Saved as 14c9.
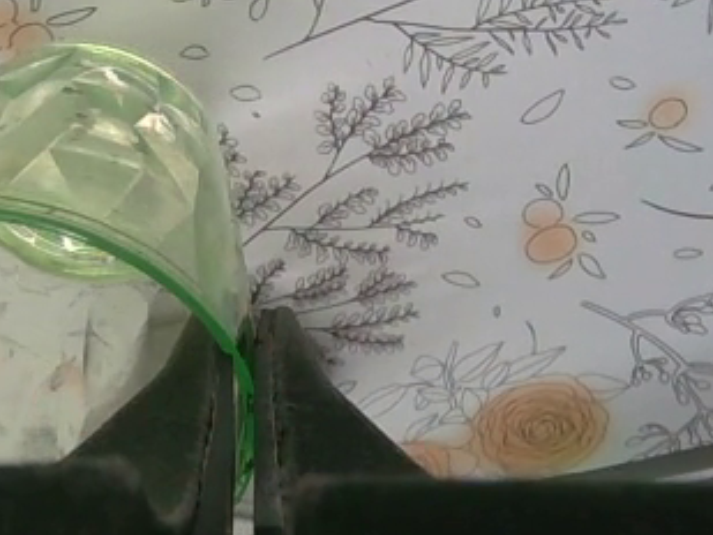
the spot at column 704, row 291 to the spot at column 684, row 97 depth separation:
0.034 m
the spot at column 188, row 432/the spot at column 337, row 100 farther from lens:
the spot at column 337, row 100
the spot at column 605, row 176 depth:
0.227 m
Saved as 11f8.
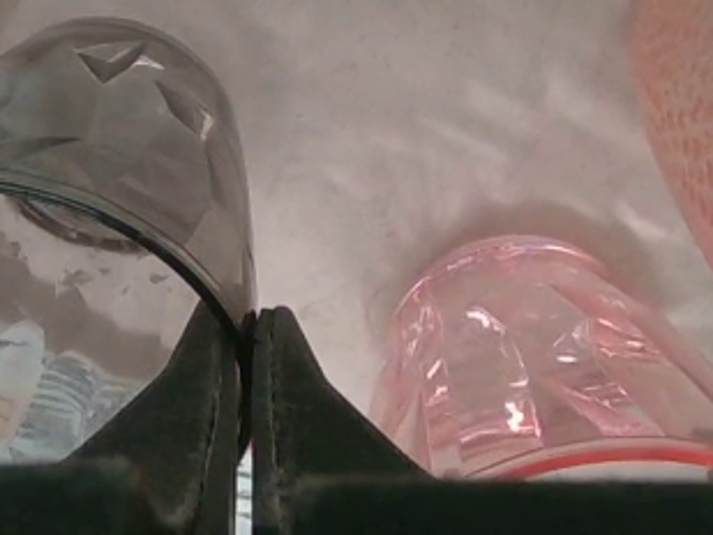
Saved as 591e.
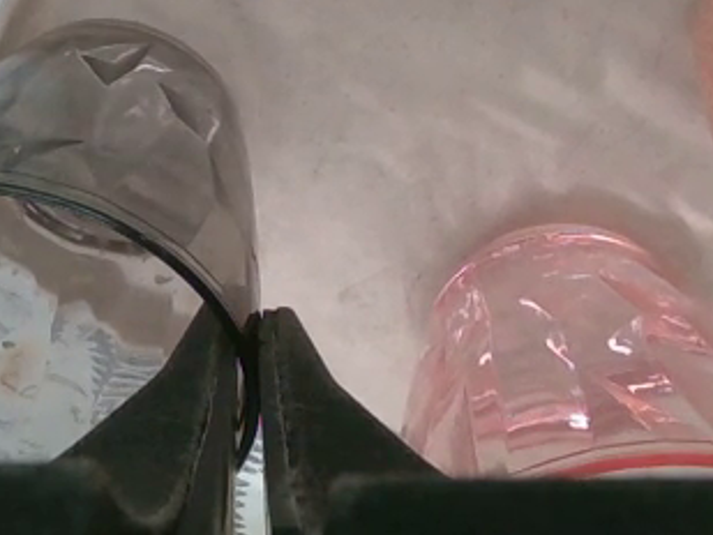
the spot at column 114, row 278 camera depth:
0.191 m
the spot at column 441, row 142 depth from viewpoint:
0.204 m
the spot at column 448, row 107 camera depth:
0.200 m
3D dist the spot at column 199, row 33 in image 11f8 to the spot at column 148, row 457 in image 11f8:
0.130 m
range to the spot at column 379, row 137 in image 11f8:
0.205 m
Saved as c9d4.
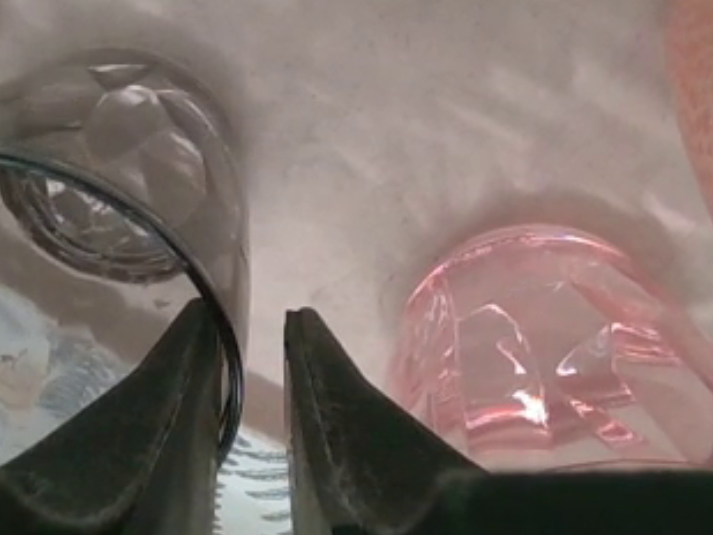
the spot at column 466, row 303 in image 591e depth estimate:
0.213 m
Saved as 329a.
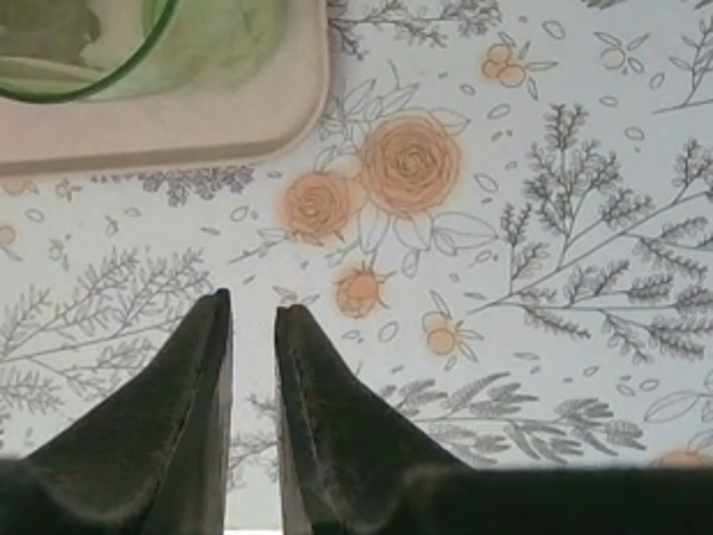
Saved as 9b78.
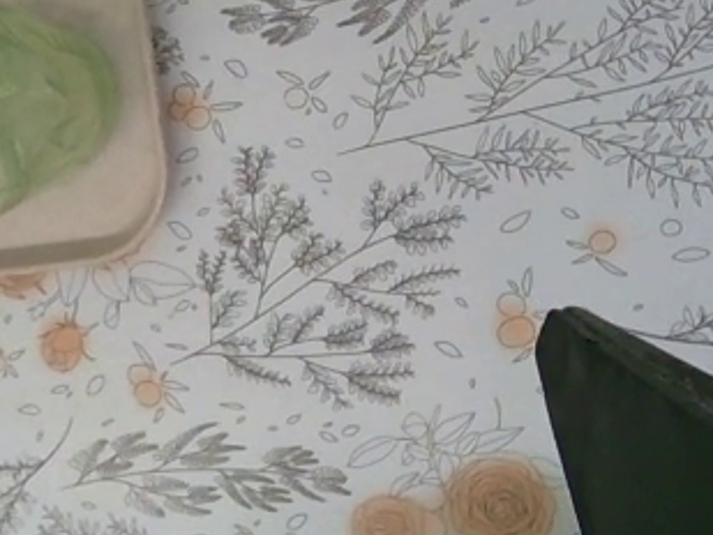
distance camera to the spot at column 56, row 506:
0.361 m
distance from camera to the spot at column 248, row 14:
0.315 m
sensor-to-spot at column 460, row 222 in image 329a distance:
0.363 m
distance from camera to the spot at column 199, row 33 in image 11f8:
0.192 m
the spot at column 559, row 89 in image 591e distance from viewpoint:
0.197 m
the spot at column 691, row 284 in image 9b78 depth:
0.319 m
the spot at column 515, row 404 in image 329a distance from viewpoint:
0.368 m
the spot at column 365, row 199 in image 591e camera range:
0.211 m
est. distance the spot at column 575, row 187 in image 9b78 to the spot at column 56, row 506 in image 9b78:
0.235 m
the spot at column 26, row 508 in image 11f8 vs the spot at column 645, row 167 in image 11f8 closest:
the spot at column 26, row 508 in image 11f8
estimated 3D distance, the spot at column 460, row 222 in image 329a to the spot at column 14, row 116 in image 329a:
0.201 m
